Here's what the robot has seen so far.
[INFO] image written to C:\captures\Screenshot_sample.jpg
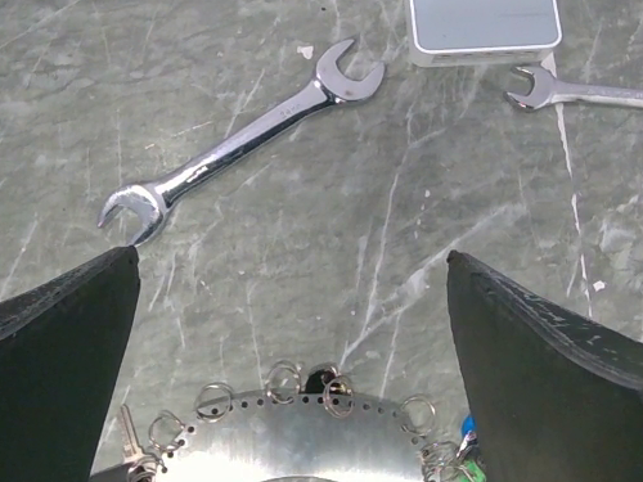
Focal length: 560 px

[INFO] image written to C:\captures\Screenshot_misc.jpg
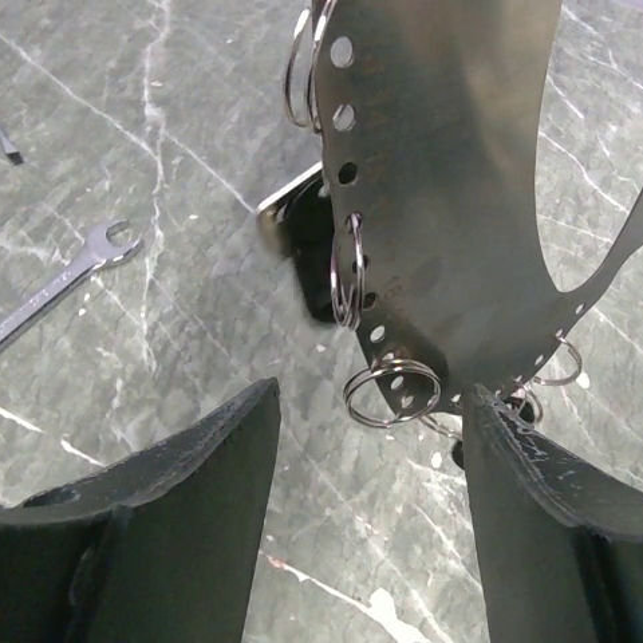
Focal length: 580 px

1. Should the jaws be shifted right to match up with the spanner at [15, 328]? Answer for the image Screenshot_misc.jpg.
no
